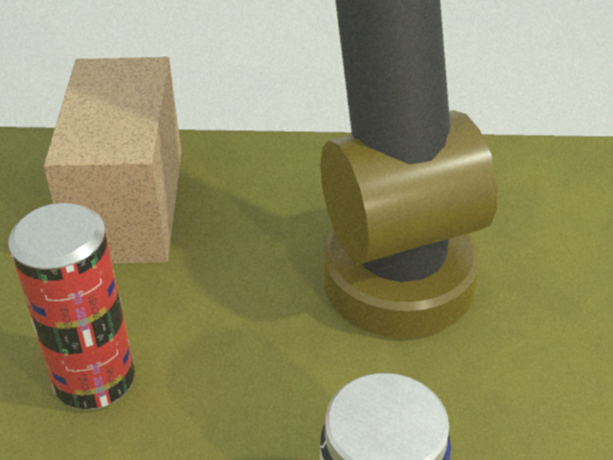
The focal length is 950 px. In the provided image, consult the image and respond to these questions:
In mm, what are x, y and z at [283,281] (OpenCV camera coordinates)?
(-16, 37, 686)

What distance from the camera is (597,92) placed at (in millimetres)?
2127

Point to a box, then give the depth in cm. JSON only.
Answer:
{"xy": [120, 152], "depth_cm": 64.6}

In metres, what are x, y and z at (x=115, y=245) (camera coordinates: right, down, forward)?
(-0.139, 0.011, 0.689)

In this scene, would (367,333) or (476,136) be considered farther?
(367,333)

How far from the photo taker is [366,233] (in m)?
0.579

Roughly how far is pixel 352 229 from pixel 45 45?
188.3 centimetres

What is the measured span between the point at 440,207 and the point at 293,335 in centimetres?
14.0

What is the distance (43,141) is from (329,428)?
449mm

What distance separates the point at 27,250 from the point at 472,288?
29.7 cm

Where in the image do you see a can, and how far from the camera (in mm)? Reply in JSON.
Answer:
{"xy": [74, 304], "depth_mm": 535}

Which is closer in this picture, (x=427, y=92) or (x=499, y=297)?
(x=427, y=92)

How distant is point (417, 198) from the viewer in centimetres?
57.9

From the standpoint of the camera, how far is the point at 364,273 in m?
0.641

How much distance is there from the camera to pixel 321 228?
727mm

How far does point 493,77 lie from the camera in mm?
2179

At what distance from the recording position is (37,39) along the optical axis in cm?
232.8

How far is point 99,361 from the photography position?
57.3cm

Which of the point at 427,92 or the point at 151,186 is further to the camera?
the point at 151,186
